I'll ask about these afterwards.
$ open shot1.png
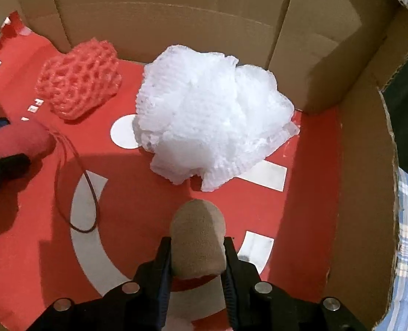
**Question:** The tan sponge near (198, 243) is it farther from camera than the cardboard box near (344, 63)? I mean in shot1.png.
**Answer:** no

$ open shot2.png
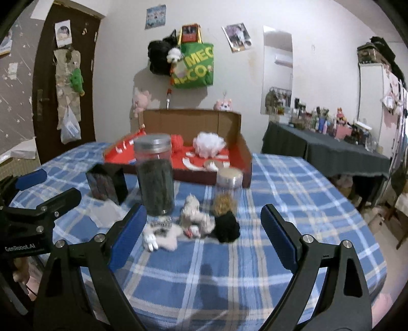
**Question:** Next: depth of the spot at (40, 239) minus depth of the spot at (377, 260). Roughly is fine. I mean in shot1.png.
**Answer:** By about 5 cm.

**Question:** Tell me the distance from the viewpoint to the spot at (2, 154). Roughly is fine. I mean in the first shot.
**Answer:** 10 cm, roughly.

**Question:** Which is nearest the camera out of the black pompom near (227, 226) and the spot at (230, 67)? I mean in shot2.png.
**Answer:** The black pompom near (227, 226) is closest.

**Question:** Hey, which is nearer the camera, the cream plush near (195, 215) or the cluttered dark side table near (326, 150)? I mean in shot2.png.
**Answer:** Closer: the cream plush

